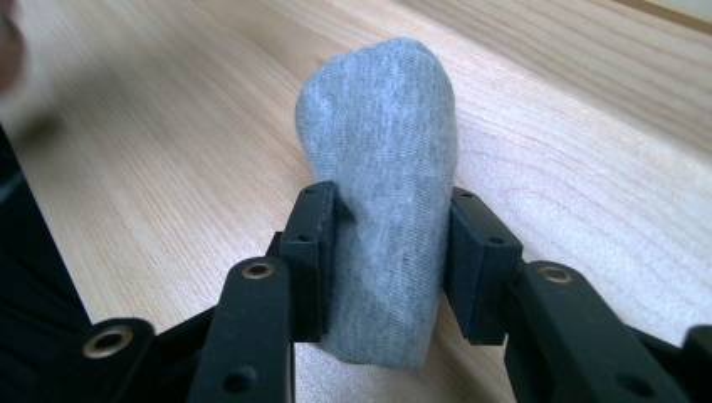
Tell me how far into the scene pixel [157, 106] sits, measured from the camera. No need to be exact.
Depth: 18 centimetres.
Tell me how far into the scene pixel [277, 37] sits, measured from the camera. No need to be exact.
Depth: 17 centimetres.
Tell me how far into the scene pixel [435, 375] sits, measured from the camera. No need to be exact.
Depth: 10 centimetres.
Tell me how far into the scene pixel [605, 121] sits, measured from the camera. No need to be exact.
Depth: 12 centimetres.
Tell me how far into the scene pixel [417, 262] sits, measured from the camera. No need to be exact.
Depth: 8 centimetres.
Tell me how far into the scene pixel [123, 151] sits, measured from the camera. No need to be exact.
Depth: 17 centimetres.
